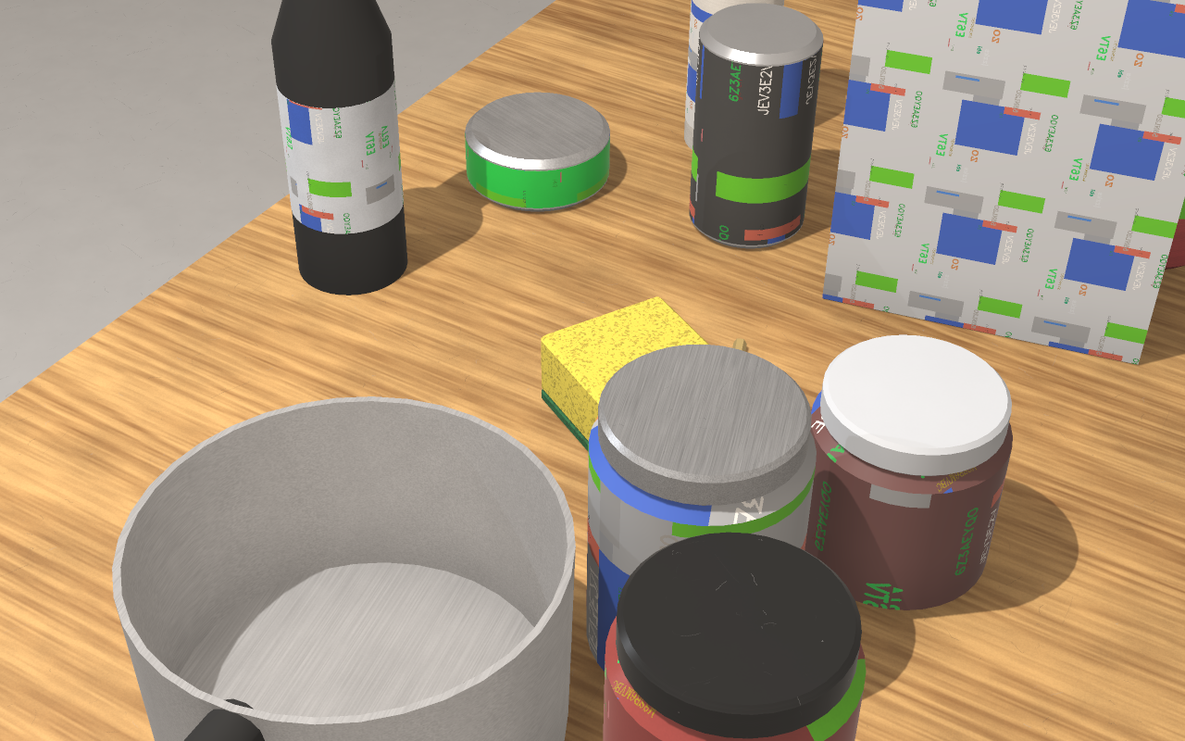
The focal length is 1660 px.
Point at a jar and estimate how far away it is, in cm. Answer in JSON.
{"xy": [733, 646], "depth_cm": 50.9}
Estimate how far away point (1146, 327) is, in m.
0.842
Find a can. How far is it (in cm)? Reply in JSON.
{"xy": [754, 123], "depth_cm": 88.1}
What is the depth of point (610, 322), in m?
0.816
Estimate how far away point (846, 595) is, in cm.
52.6
